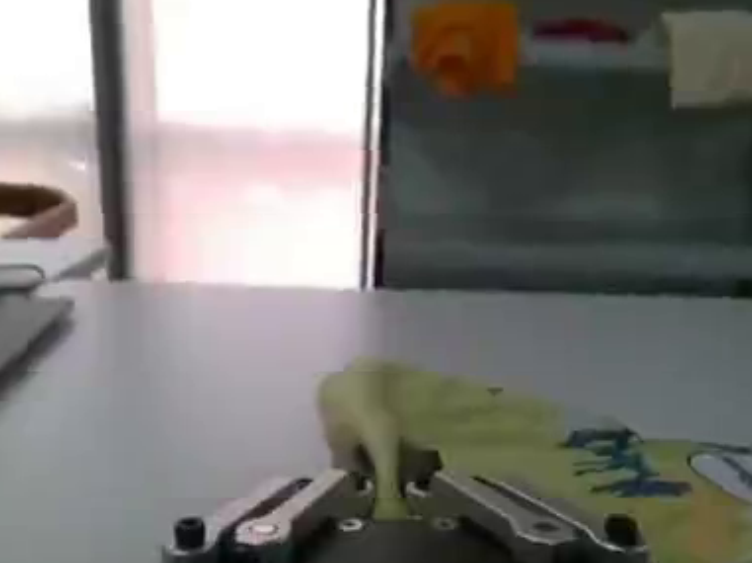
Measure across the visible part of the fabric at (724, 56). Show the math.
Real size ≈ 15.2 cm
Opposite edges: (722, 13), (728, 104)
Size in pixels = √((728 - 722)² + (104 - 13)²) = 91 px
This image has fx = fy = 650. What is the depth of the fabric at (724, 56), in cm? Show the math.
Depth = focal length · real size / size in pixels = 650 · 15.2 / 91 = 108.6 cm
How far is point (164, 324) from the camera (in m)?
0.531
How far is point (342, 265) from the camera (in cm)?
180.8
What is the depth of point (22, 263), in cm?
72.0
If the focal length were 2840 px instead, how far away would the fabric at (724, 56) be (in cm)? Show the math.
Depth = focal length · real size / size in pixels = 2840 · 15.2 / 91 = 474.4 cm
